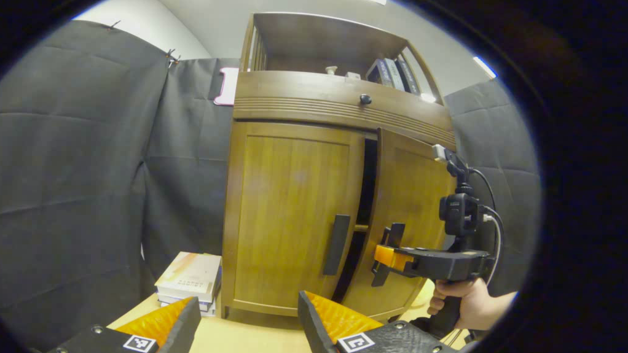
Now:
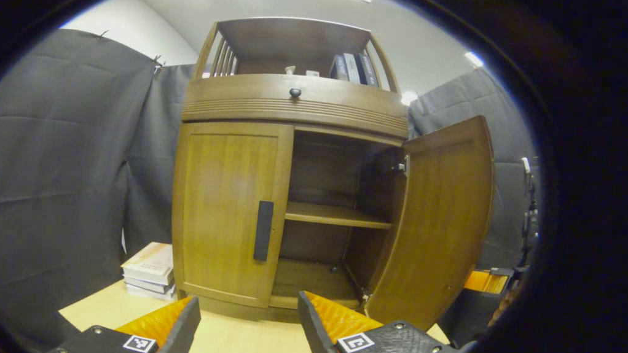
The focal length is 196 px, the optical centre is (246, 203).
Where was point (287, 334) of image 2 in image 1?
hidden
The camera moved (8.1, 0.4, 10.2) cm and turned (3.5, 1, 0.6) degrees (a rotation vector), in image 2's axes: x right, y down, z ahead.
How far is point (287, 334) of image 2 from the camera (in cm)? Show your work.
Same point in image 1: hidden, so can't triangulate
Estimated depth ≈ 45.6 cm
